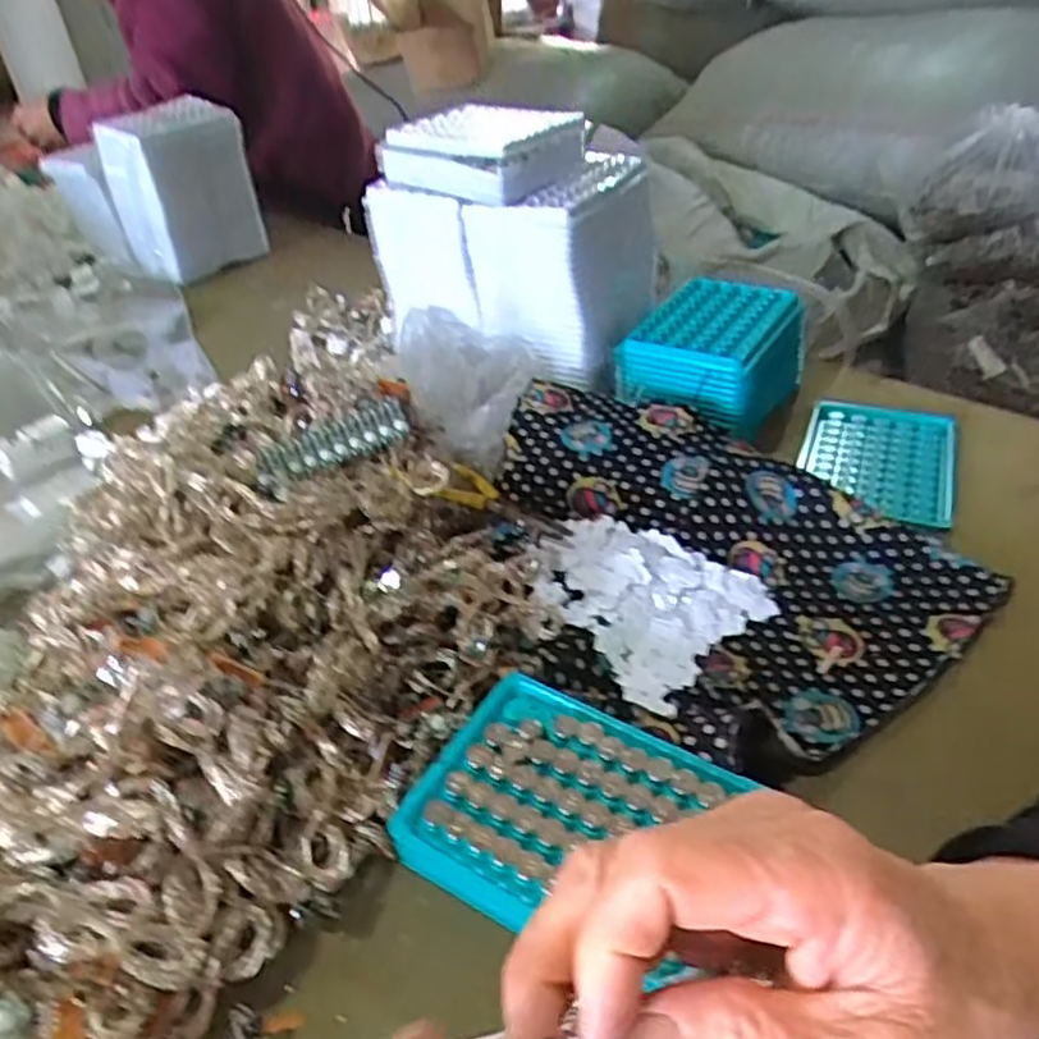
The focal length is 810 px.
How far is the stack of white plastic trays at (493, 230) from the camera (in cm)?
61.9
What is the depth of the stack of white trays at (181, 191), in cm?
91.4
